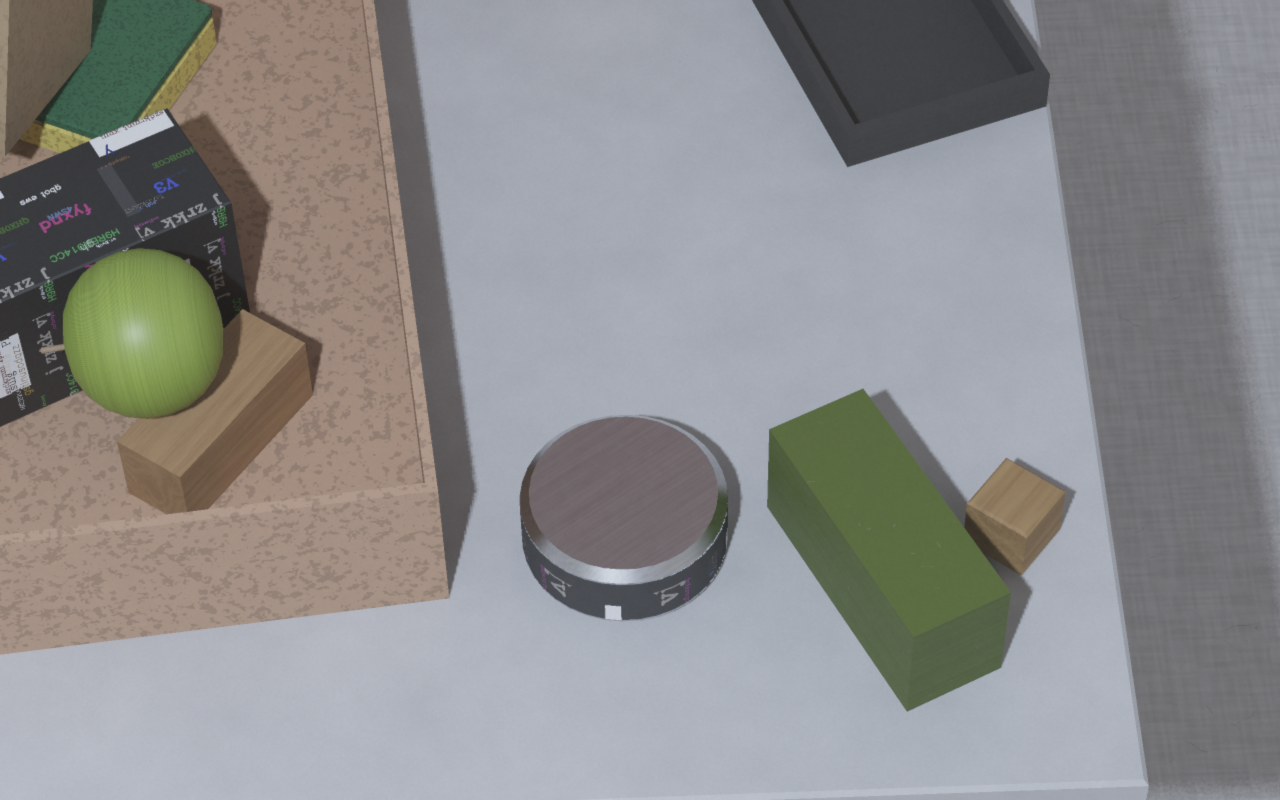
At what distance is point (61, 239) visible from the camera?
1.394 m

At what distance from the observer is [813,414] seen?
53.72 inches

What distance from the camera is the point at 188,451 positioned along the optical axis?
1.376m

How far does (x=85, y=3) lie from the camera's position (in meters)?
1.504

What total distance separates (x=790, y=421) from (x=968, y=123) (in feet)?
0.753

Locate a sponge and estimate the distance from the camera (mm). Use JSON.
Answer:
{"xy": [126, 69], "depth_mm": 1523}

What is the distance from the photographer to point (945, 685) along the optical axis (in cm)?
134.0

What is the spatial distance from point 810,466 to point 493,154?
262 mm

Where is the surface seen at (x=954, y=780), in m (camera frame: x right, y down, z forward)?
(0.124, 0.150, 1.321)

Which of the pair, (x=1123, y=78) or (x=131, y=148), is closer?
(x=131, y=148)

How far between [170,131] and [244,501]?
162mm

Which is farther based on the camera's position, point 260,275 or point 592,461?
point 260,275

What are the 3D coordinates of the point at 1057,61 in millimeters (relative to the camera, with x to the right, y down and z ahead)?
(314, -255, 2526)

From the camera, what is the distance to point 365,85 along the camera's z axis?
1.549m

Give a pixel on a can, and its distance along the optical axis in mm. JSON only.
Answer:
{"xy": [624, 517], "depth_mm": 1358}

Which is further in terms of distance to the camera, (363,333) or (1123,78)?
(1123,78)

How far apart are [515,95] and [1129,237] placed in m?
0.963

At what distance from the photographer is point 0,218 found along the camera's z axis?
4.597ft

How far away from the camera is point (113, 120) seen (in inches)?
59.20
